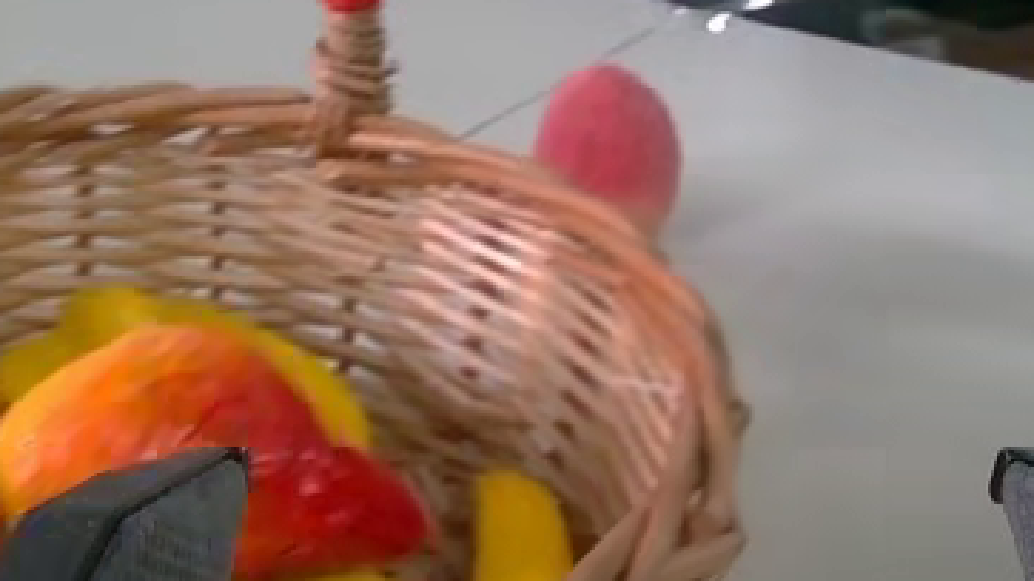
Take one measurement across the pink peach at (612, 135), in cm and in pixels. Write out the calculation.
Physical size ~ 5.9 cm
Edge pixels: (550, 96), (680, 178)
Apparent size = sqrt((680 - 550)**2 + (178 - 96)**2) = 154 px
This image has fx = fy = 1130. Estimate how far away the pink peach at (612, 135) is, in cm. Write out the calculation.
Distance from the camera = focal length * physical size / apparent size = 1130 * 5.9 / 154 = 43.3 cm
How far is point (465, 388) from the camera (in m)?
0.277
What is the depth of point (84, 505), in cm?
8.0
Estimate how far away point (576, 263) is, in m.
0.237
